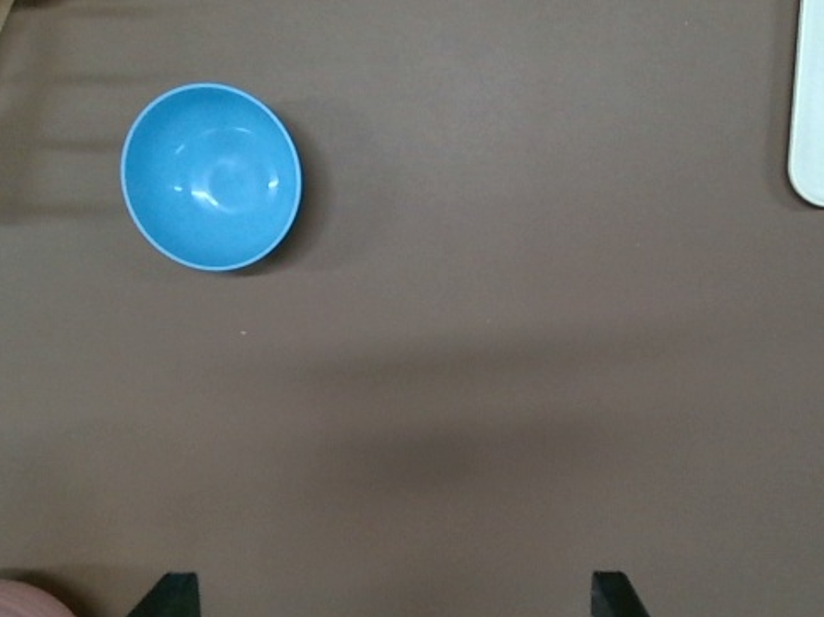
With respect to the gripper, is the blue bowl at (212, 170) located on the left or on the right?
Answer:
Left, I think.
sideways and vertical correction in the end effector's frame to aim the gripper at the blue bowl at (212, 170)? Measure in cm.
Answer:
Move the gripper 16.8cm left and 16.0cm up.
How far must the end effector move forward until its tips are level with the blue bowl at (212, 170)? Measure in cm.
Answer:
About 36.9cm.
